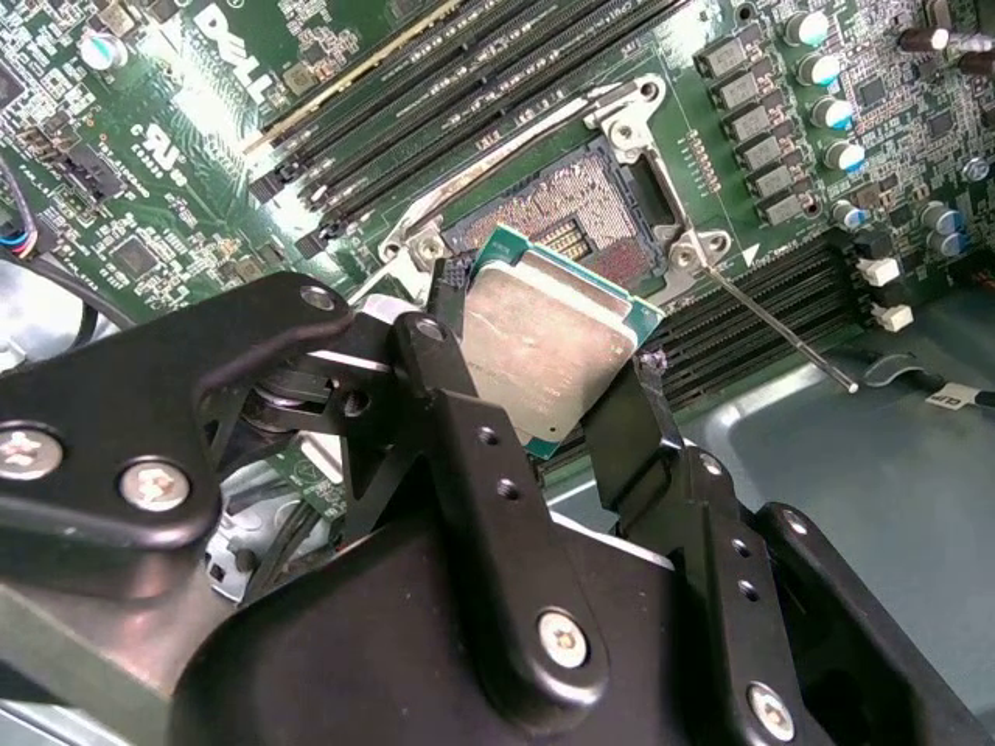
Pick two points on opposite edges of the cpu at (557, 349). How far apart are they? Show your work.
Actual size: about 4.3 cm
Opposite edges: (471, 278), (605, 389)
Size in the image = sqrt((605 - 471)^2 + (389 - 278)^2) = 174 px
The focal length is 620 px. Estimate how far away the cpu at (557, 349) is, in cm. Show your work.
Depth = focal length * actual size / size in the image = 620 * 4.3 / 174 = 15.3 cm
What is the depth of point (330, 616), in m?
0.063
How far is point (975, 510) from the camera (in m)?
0.166
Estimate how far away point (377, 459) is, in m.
0.116
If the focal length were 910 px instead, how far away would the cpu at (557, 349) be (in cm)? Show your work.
Depth = focal length * actual size / size in the image = 910 * 4.3 / 174 = 22.5 cm
